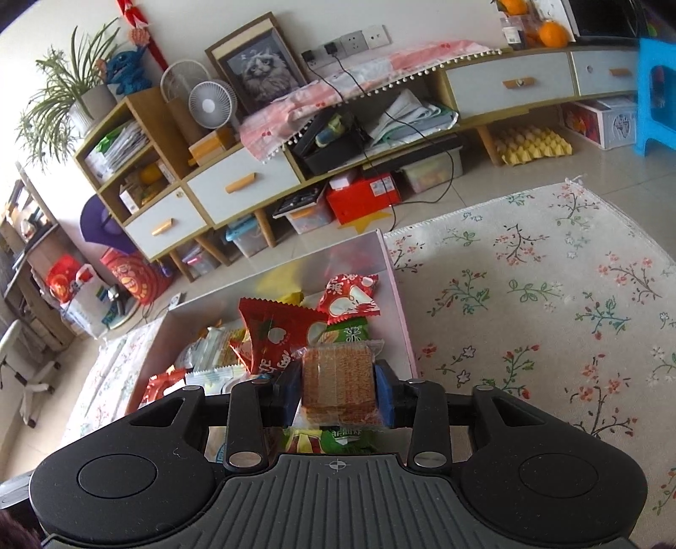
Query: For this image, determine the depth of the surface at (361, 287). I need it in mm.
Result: 253
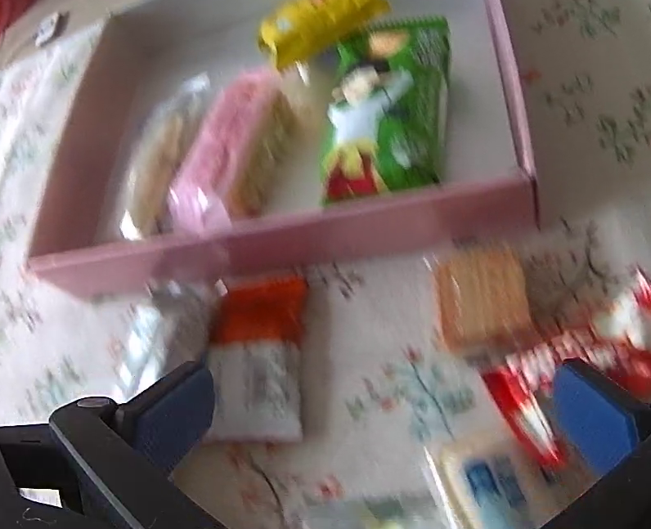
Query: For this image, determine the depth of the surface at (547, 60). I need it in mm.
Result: 286
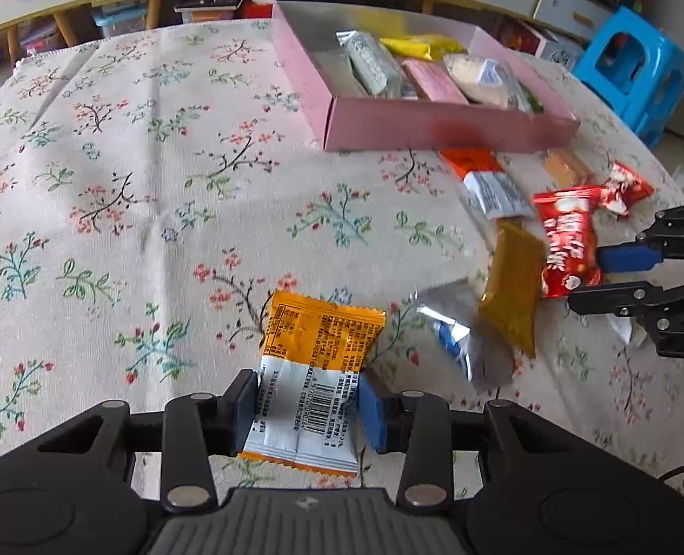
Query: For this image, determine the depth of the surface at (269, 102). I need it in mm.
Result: 292
